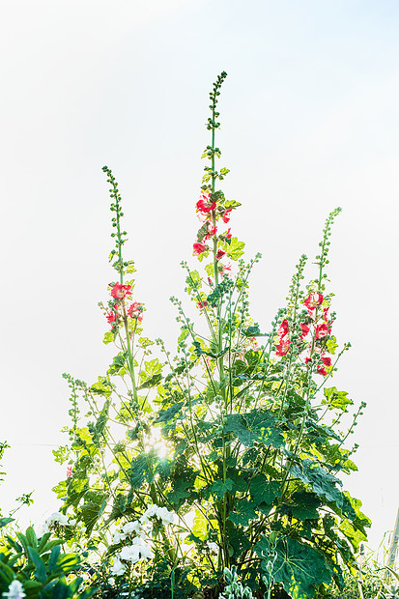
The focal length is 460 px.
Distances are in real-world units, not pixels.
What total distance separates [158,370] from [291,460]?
822 mm

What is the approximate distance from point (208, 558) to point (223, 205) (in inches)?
55.7

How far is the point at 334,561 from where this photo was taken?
1.74 metres

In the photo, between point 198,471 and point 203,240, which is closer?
point 198,471

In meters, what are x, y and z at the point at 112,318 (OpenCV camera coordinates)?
(-0.40, 0.09, 2.09)

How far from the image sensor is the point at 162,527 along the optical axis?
164cm

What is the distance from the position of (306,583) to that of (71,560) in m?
0.90

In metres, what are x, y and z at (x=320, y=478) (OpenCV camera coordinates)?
(0.39, 0.58, 1.50)

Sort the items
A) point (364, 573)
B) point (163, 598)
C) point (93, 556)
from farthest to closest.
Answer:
point (93, 556) → point (364, 573) → point (163, 598)

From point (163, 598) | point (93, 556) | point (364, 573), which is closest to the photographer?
point (163, 598)

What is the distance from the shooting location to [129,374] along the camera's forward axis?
1979mm

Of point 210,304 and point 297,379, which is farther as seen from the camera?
point 297,379

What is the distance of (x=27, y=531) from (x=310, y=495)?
1.00m

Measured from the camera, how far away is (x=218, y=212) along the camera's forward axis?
2045 mm

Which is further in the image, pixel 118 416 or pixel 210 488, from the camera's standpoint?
pixel 118 416

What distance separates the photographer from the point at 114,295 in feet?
6.84

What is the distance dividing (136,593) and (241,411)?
765mm

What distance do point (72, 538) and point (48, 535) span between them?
1.01 meters

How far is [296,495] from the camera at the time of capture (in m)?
1.63

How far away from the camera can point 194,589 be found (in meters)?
1.55

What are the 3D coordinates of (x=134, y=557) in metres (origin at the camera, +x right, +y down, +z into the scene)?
(-0.20, 0.79, 1.40)

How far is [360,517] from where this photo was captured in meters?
1.82

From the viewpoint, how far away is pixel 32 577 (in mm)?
889
